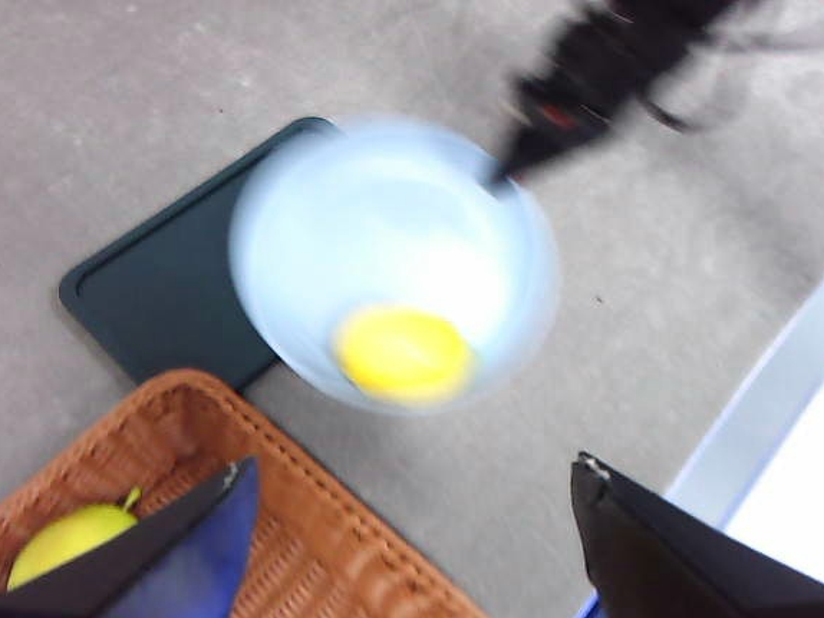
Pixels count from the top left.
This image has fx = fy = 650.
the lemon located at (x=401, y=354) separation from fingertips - 19.4 cm.
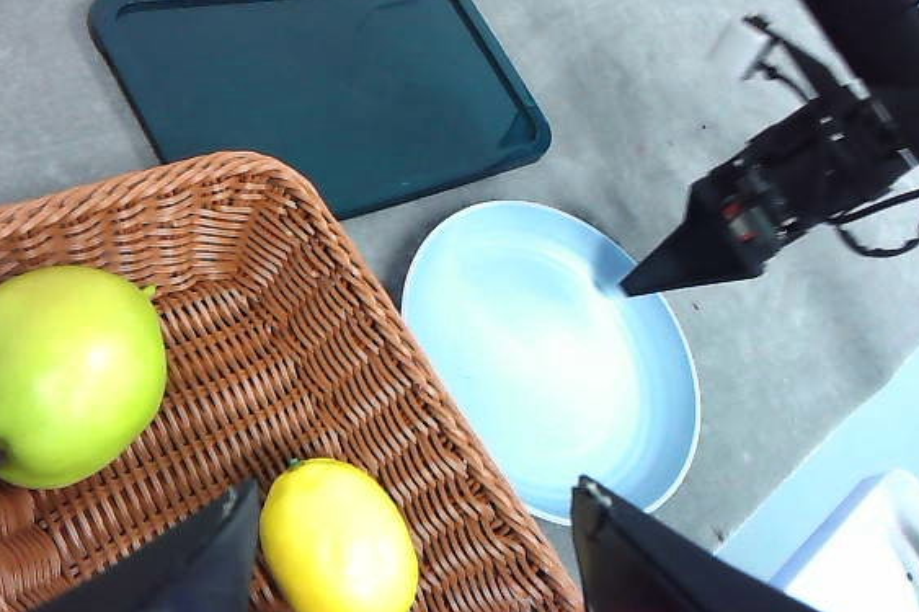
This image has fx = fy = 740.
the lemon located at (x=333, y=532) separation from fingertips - 16.1 cm.
